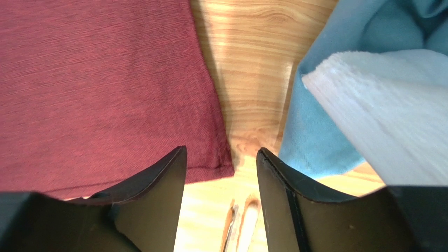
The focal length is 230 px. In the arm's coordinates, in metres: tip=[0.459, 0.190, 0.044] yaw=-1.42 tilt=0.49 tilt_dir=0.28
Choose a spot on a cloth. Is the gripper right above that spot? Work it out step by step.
Cloth: at (109, 96)
Where the gripper would land: (223, 134)
Error right in the image ~ -0.086 m
Error up in the image ~ 0.029 m
Image right, in the arm's axes = (cos(yaw), sin(yaw)) = (cos(-1.42), sin(-1.42)) = (0.150, -0.989)
Image up, in the arm's axes = (-sin(yaw), cos(yaw)) = (0.989, 0.150)
Move = error right * image right + error up * image up = -0.086 * (0.150, -0.989) + 0.029 * (0.989, 0.150) = (0.016, 0.089) m
Target = tip + move = (0.459, 0.190) + (0.016, 0.089) = (0.475, 0.279) m
Distance to move = sqrt(0.016**2 + 0.089**2) = 0.090 m
Lined up (within 0.02 m)? 0.090 >= 0.02, so no
